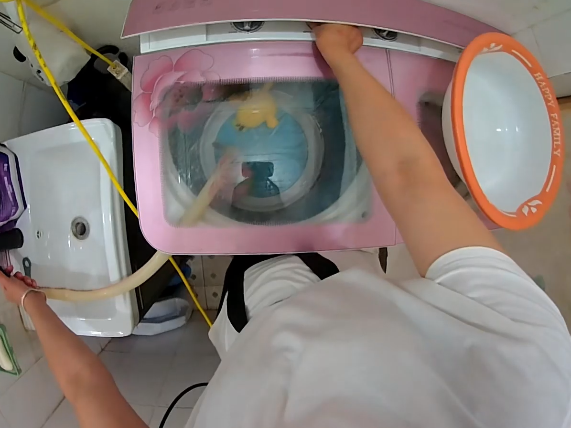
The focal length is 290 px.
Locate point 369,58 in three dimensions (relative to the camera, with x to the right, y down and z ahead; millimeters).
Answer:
(159, -285, 470)

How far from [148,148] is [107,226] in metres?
0.217

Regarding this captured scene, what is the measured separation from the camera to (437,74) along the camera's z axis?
483 millimetres

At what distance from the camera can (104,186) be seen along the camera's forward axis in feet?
1.710

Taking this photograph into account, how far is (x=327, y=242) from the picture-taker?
51.1 centimetres

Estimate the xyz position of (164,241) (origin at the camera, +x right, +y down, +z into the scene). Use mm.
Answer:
(-203, 45, 464)

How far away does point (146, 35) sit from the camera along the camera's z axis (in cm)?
40.0

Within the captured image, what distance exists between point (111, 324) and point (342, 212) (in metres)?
0.557

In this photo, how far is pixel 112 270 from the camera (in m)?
0.536

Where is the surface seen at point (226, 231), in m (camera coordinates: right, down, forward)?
(-0.102, 0.030, 0.502)

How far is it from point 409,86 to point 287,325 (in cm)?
46.3

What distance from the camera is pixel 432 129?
0.508m

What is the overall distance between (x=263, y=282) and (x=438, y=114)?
0.463 meters

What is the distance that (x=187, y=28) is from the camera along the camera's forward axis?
16.18 inches

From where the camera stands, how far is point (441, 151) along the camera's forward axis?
508 mm

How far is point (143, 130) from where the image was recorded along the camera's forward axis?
0.433 meters
